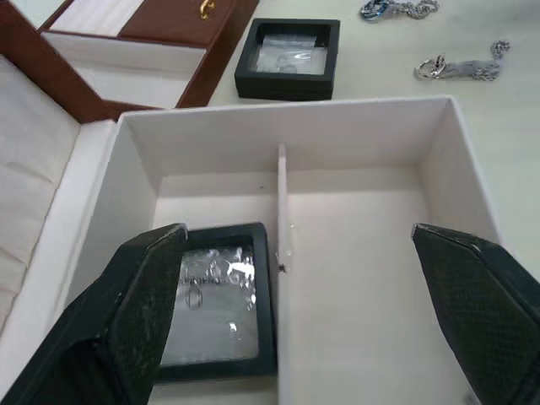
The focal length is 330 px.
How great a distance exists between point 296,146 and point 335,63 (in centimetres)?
9.5

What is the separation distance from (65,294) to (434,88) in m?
0.248

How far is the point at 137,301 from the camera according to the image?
65mm

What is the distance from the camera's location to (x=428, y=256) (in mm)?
91

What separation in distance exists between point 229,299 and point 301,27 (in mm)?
209

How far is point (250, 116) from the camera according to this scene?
0.527 ft

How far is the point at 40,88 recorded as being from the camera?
152 millimetres

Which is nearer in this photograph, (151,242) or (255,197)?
(151,242)

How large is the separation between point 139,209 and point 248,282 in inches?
2.73

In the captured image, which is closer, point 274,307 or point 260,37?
point 274,307

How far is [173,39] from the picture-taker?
0.798ft

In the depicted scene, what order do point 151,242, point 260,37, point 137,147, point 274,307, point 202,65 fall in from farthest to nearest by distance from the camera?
point 260,37
point 202,65
point 137,147
point 274,307
point 151,242

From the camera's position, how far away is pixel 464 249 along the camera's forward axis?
2.92 inches

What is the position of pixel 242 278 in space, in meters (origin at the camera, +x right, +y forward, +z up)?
(-0.013, 0.160, -0.037)

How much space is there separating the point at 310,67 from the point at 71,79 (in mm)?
161

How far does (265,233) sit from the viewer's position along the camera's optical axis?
163 millimetres

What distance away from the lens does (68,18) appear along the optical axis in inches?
10.83

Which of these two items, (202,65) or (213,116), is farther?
(202,65)

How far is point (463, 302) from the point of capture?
0.075 m

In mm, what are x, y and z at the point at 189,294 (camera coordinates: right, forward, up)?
(-39, 159, -44)

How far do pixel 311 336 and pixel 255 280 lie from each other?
0.036m

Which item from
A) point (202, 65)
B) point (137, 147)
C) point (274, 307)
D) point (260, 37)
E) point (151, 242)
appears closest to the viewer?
point (151, 242)

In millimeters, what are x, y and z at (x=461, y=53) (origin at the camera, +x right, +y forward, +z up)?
(143, 247, 111)
